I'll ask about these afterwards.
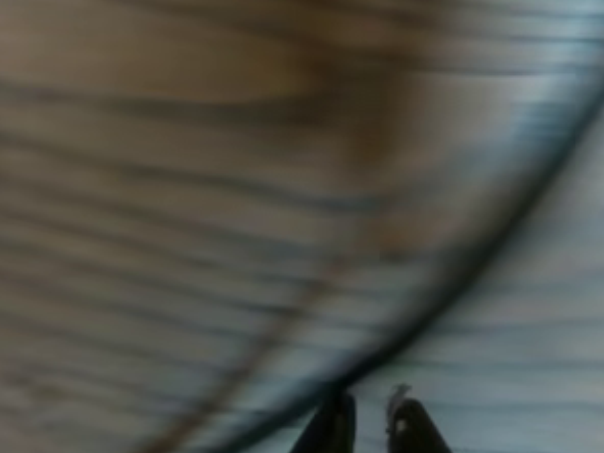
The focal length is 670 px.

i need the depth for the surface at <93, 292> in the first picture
13.3 cm.
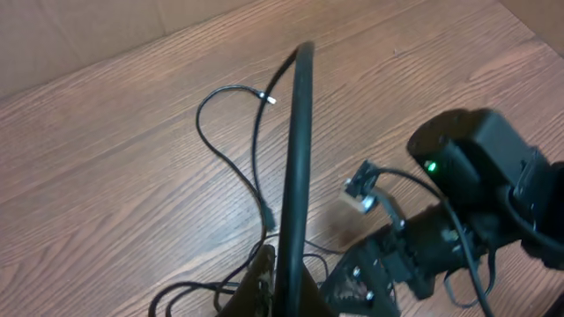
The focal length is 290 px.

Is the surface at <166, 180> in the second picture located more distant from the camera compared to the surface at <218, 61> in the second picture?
No.
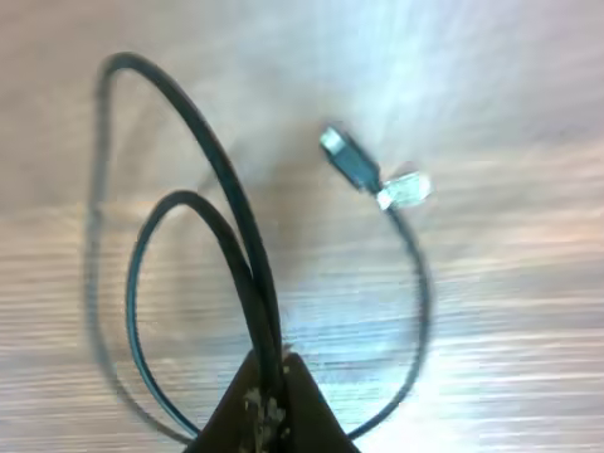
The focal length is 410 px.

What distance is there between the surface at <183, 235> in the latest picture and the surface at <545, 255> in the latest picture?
16.5 cm.
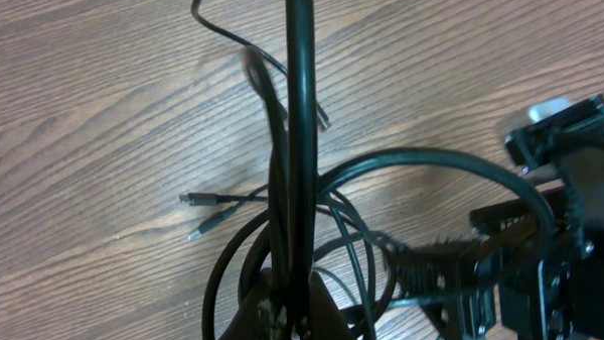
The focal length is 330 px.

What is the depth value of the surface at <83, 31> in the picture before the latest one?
17.3 cm.
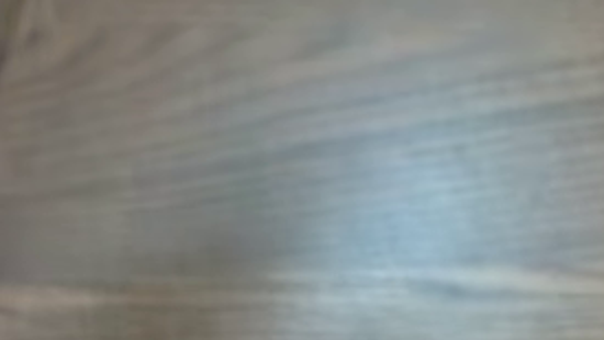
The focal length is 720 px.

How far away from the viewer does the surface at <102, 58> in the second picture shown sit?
48.9 cm.
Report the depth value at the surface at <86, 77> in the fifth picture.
35.5 cm.
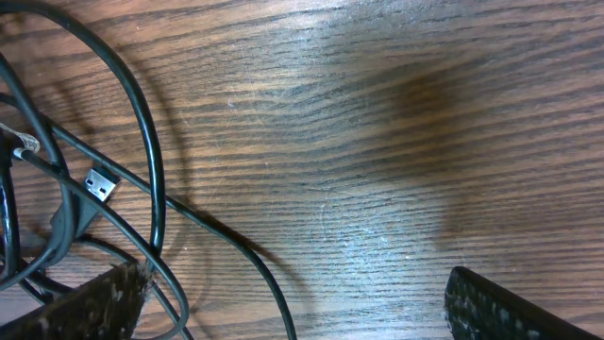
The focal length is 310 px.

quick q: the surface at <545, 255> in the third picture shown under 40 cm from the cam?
Yes.
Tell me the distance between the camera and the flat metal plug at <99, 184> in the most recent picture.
13.3 cm.
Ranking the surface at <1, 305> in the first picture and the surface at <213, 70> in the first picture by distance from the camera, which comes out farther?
The surface at <1, 305> in the first picture.
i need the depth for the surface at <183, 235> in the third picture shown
19.1 cm.
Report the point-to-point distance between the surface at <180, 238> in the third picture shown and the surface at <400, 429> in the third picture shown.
14.7 cm.
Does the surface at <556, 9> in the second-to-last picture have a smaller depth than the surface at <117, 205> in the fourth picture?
No.
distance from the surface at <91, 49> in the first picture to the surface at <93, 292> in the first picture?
4.6 cm.
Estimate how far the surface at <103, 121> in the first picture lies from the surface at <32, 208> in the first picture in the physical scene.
2.3 cm.
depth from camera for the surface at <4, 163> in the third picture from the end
28.3 cm.
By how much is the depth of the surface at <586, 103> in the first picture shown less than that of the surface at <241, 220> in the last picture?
2.6 cm.
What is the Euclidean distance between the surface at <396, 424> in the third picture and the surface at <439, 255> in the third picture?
9.1 cm.
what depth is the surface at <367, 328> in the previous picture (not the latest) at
33.6 cm.
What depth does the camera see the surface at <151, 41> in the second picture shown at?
51.9 cm.
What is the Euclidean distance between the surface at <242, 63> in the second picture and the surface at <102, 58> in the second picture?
24.0 cm.
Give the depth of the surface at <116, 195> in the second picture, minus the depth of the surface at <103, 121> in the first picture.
29.5 cm.
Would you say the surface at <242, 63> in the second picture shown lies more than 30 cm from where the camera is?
Yes.
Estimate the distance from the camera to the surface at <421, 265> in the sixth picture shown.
11.6 cm.
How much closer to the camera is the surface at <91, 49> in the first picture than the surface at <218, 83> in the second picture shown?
39.1 cm.
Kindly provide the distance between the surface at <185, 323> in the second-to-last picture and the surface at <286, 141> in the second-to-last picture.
9.7 cm.
